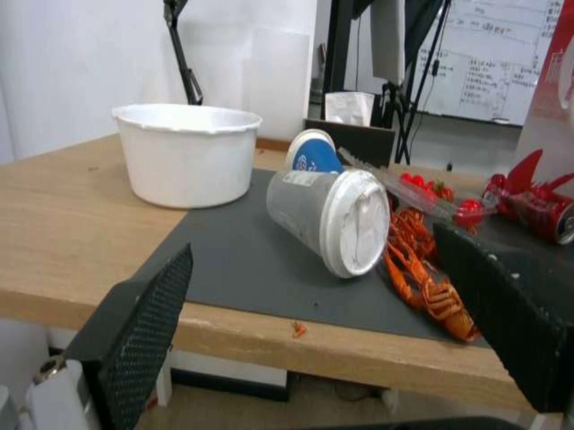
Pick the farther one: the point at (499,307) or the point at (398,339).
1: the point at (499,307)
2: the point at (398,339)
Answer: 2: the point at (398,339)
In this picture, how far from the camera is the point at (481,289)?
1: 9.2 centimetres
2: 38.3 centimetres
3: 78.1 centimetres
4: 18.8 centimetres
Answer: 1: 9.2 centimetres
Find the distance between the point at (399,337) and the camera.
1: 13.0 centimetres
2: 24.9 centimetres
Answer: 2: 24.9 centimetres
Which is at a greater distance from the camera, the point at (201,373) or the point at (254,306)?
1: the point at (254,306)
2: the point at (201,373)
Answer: 2: the point at (201,373)
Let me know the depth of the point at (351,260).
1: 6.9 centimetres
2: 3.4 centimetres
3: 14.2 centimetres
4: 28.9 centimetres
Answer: 4: 28.9 centimetres
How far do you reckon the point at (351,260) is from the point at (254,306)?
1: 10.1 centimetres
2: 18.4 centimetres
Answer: 1: 10.1 centimetres
